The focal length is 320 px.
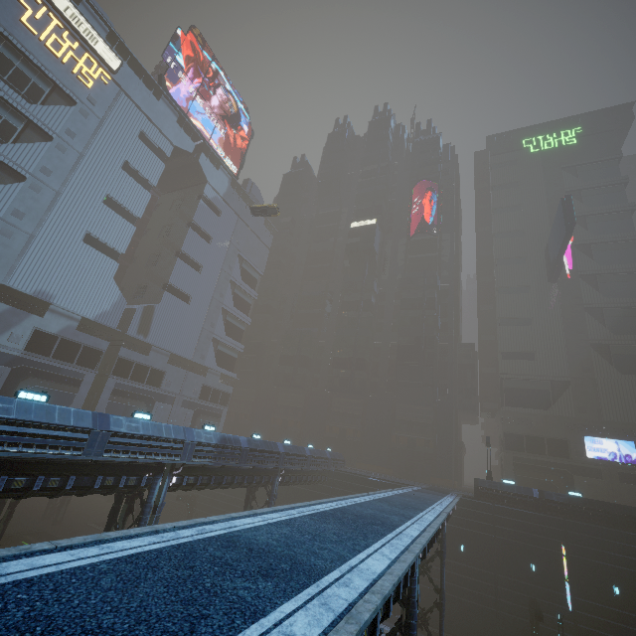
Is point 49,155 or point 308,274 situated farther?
point 308,274

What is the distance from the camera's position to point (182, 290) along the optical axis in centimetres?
5172

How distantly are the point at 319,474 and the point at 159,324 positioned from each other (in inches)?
1233

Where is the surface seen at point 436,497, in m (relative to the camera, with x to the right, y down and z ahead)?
(10.06, 15.19, 26.94)

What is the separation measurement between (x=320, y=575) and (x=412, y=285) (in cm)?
5791

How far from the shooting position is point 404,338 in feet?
188

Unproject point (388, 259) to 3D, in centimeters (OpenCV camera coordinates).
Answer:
(1524, -1265, 6919)

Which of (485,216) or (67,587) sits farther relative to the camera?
(485,216)

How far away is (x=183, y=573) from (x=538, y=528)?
127ft

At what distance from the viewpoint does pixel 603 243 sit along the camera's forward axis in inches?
2103

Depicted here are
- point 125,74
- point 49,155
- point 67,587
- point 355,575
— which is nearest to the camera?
point 67,587

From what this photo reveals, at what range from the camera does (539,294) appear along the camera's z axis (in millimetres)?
53750

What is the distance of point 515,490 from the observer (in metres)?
33.4

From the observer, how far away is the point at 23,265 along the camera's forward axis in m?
33.4

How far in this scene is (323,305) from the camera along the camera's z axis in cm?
7031

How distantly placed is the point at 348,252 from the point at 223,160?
3006 centimetres

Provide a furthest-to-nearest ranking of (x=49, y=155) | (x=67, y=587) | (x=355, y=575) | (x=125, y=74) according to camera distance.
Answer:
(x=125, y=74) → (x=49, y=155) → (x=355, y=575) → (x=67, y=587)

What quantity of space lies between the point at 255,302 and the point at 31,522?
50689 mm

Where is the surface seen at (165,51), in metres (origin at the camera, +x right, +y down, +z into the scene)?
(-23.79, -41.61, 49.59)

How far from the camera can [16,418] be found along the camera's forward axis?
1288cm

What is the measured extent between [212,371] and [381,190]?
5389 centimetres

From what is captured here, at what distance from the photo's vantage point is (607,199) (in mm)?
56094

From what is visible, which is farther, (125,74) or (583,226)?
(583,226)
